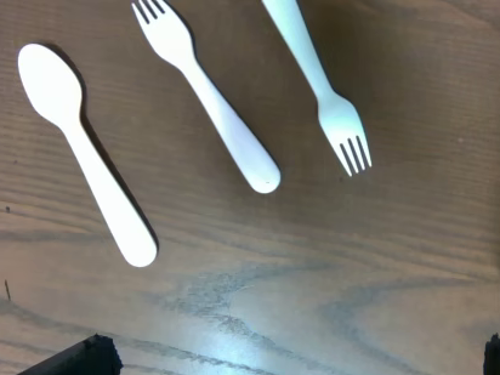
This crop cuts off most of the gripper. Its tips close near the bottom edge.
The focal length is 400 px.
- gripper to the white plastic handle at (x=134, y=238): go left or go right? Return JSON.
- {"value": "left"}
- How far away from the viewer does the fork at (x=164, y=28) sit in mm? Return JSON.
- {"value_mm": 264}
- Find the depth of the white plastic handle at (x=134, y=238). (Unit: mm) Return JSON.
- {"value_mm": 266}
- What lateral offset do the fingertips have to make up to be aligned with the fork at (x=164, y=28) in mm? Return JSON. Count left as positive.
- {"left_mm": 90}
